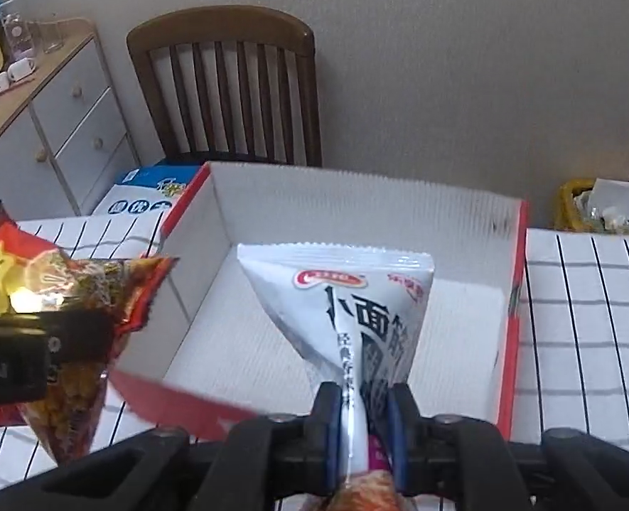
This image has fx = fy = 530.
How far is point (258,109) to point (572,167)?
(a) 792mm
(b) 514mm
(a)
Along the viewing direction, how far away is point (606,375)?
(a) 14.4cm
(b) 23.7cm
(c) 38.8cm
(c)
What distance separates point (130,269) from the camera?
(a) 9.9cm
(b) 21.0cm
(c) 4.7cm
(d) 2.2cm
(b)
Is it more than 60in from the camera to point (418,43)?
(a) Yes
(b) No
(b)
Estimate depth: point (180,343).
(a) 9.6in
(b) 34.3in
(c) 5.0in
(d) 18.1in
(d)
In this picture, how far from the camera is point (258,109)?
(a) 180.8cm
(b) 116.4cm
(b)
